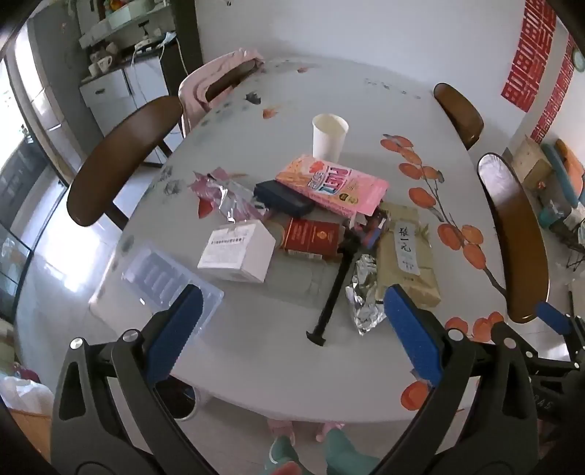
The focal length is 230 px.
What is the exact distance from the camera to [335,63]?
83.6cm

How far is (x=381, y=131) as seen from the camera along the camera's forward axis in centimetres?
52.2

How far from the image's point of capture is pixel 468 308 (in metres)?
0.283

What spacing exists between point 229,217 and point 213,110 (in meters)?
0.419

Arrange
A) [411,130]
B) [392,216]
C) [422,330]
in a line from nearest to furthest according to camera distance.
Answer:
[422,330]
[392,216]
[411,130]

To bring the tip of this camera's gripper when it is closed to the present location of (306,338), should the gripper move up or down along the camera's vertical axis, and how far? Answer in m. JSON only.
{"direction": "down", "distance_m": 0.108}

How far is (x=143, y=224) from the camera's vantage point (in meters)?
0.363

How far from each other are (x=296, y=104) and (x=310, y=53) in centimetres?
61.8

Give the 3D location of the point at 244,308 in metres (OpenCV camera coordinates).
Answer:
(-0.068, 0.107, 0.292)

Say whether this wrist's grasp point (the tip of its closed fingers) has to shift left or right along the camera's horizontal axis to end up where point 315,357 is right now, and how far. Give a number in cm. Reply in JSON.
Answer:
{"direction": "right", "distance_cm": 2.9}

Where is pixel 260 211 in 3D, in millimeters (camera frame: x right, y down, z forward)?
(-53, -29, 355)

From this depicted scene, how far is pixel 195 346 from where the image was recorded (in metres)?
0.259

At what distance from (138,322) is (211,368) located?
0.140m

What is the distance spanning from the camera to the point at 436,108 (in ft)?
2.173

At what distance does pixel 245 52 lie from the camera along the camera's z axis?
2.301ft

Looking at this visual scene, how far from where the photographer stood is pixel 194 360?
24.8 cm

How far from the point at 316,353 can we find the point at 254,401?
106 mm

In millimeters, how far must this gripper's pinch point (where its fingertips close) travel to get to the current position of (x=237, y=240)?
157

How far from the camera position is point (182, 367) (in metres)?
0.241

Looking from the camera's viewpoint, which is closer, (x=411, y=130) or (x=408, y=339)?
(x=408, y=339)

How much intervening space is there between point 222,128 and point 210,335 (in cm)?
47.8

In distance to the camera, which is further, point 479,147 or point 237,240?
point 479,147

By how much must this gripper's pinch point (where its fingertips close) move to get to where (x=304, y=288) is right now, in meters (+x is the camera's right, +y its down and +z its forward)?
(0.015, 0.048, 0.178)

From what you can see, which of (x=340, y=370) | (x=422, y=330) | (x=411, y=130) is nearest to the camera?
(x=422, y=330)

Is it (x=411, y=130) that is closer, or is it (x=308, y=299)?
(x=308, y=299)

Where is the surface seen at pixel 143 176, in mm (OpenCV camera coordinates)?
(-1146, -409, 1416)

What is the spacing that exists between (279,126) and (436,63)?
0.953m
